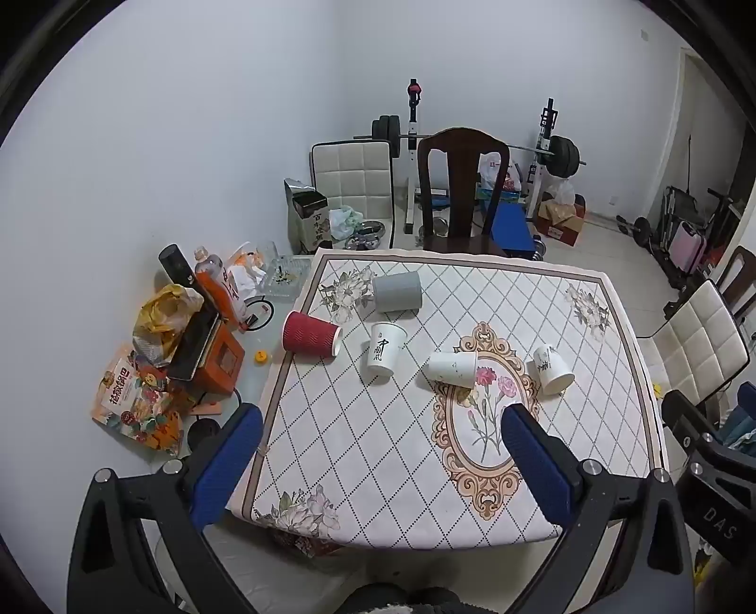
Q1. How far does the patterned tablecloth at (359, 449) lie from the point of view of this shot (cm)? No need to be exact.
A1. It's about 48 cm away.

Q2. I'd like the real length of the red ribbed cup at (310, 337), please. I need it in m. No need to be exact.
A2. That's around 0.12 m.

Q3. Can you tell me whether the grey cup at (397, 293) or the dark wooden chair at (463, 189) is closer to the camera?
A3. The grey cup, I think.

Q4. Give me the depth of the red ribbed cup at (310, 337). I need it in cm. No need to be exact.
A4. The depth is 56 cm.

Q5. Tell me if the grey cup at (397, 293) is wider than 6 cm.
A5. Yes

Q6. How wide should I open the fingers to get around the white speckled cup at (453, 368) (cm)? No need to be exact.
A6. Around 6 cm across.

